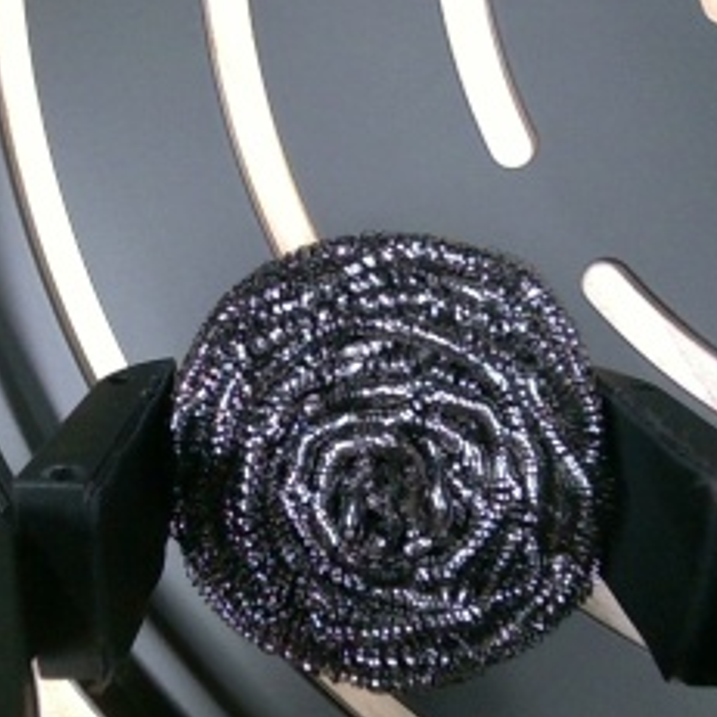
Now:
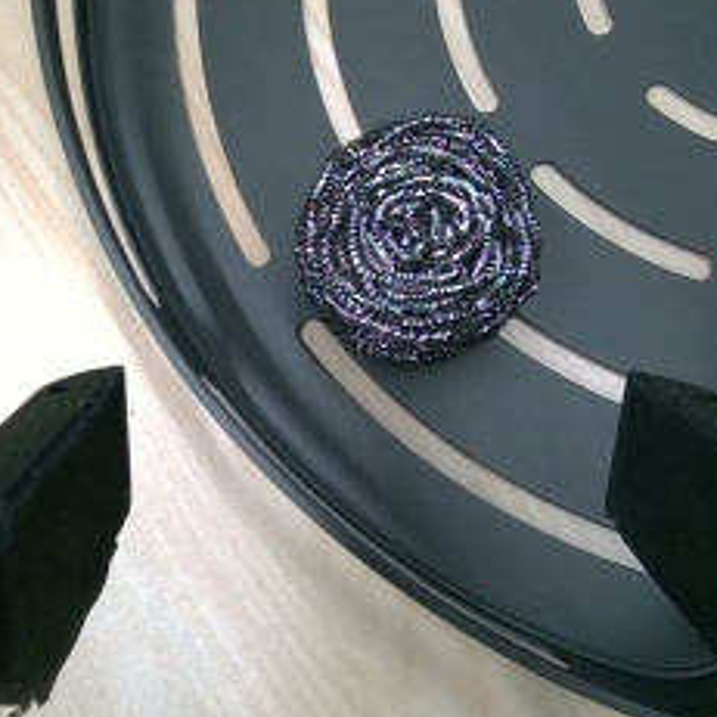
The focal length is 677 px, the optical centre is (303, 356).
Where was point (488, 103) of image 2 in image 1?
[517, 151]
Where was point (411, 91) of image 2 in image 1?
[384, 127]
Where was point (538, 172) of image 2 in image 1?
[594, 276]
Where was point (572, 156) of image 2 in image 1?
[656, 252]
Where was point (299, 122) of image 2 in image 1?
[193, 178]
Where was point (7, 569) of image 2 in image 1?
on the gripper
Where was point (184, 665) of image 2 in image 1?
out of view
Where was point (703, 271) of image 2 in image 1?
out of view
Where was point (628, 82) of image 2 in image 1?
out of view
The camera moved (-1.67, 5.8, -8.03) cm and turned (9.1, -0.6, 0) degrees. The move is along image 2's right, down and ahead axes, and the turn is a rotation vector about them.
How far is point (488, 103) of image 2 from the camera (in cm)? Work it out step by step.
Match in image 1: (517, 151)
Lens distortion: small
Without the rotation = (517, 151) rotated by (-9.1, 0.6, 0) degrees = (517, 263)
Disparity in y = 263 - 103 = 160 px
Pixels from centre = 263 - 356 = -93 px
Depth = (focal length * move down - pixels from centre * move ahead) / disparity = (677 * 5.8 - (-93) * (-8.03)) / 160 = (3926.6 - 746.79) / 160 = 3179.81 / 160 = 19.9 cm
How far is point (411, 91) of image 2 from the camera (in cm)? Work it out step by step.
Match in image 1: (384, 127)
Lens distortion: small
Without the rotation = (384, 127) rotated by (-9.1, 0.6, 0) degrees = (388, 241)
Disparity in y = 241 - 91 = 150 px
Pixels from centre = 241 - 356 = -115 px
Depth = (focal length * move down - pixels from centre * move ahead) / disparity = (677 * 5.8 - (-115) * (-8.03)) / 150 = (3926.6 - 923.45) / 150 = 3003.15 / 150 = 20.0 cm
